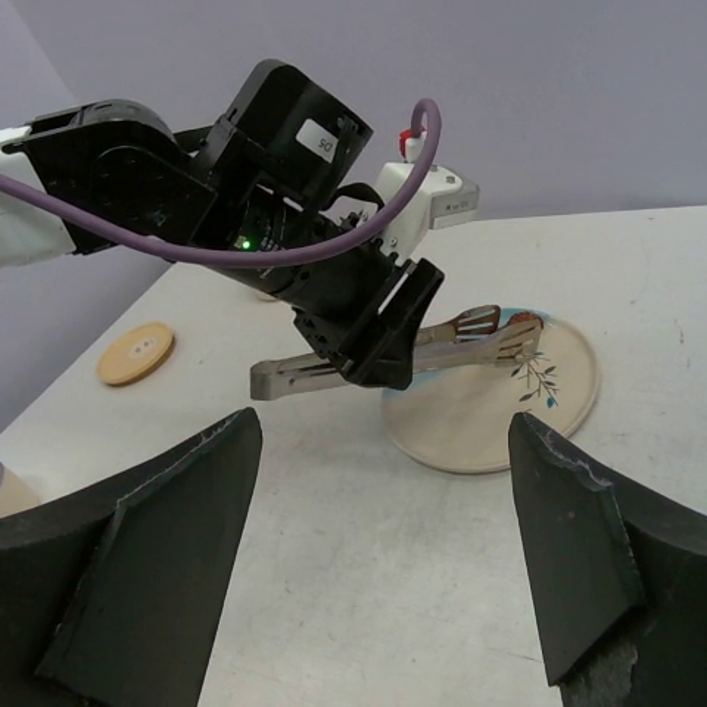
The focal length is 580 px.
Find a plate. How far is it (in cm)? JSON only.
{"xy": [451, 420], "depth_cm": 52.9}
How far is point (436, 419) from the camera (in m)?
0.537
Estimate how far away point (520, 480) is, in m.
0.138
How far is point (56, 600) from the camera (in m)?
0.065
